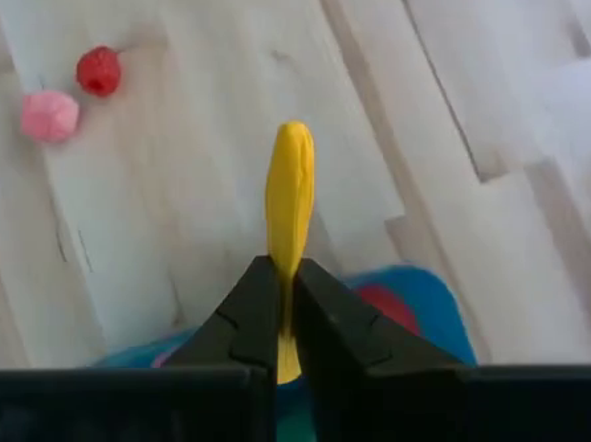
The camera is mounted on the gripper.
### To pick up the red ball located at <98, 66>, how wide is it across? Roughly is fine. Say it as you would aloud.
Two centimetres.

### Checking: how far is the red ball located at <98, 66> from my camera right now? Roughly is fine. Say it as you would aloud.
Twenty-three centimetres.

